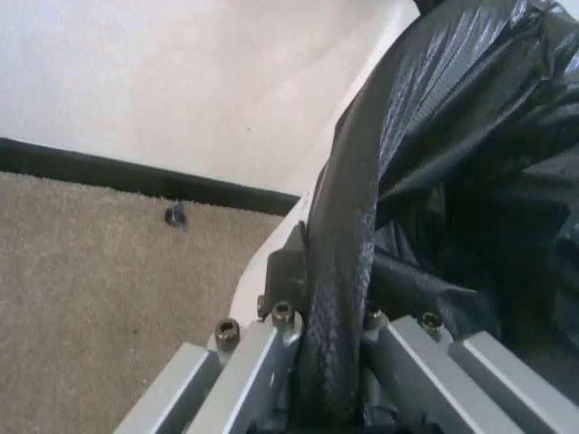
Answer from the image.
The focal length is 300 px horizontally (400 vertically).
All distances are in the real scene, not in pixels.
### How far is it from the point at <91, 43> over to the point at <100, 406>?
Just about 36.7 cm.

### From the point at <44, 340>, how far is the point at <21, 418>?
Close to 7.2 cm.

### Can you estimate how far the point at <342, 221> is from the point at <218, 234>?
Just about 52.0 cm.

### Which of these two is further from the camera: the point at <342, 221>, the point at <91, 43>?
The point at <91, 43>, I'd say.

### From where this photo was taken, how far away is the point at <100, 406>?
Estimated at 40.4 cm.

